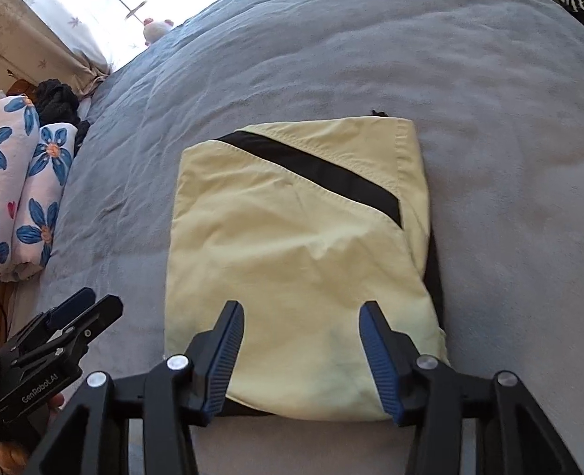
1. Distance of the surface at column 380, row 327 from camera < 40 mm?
no
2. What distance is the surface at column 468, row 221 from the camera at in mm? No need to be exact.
Close to 219 mm.
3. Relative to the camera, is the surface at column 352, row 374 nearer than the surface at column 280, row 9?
yes
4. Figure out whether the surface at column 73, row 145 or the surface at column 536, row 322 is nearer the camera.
Going with the surface at column 536, row 322.
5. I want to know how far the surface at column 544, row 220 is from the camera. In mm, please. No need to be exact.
Close to 179 mm.
